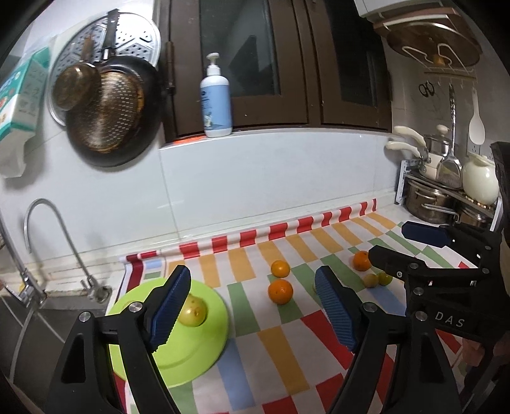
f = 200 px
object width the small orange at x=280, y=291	0.039 m
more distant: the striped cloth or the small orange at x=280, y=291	the small orange
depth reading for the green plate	0.212 m
